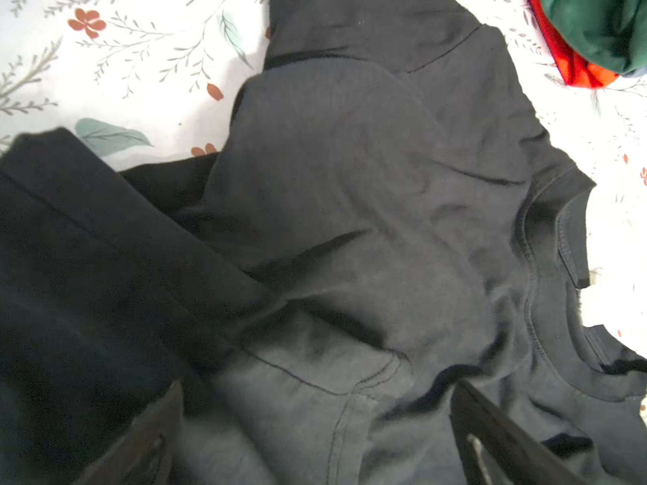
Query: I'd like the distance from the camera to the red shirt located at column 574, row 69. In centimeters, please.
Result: Approximately 23 cm.
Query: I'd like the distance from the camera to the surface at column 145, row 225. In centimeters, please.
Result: Approximately 12 cm.
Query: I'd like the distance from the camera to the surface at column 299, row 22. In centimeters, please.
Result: Approximately 17 cm.
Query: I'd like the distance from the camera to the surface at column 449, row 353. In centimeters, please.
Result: Approximately 19 cm.
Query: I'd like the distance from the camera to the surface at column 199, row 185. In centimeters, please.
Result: Approximately 14 cm.
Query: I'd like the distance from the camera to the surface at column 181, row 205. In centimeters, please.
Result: Approximately 14 cm.
